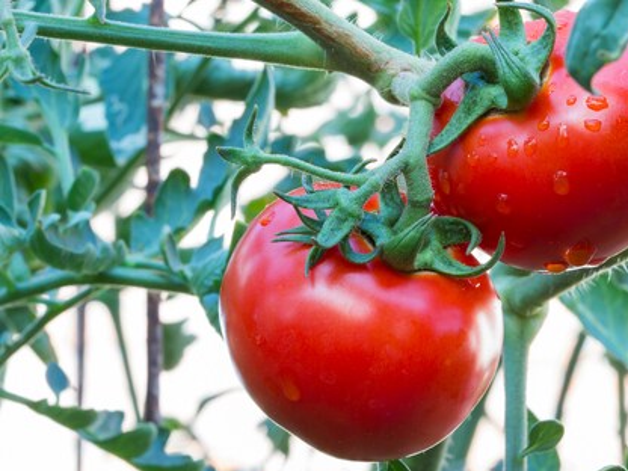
Operator: The length of the tomato @ x=357, y=343 is what?
Robot: About 68 mm
Operator: How far does the camera sit from the tomato @ x=357, y=343?
Robot: About 465 mm
Operator: Give an estimate of the distance between the green leaf @ x=616, y=323 and the tomato @ x=357, y=343.
Robot: About 250 mm
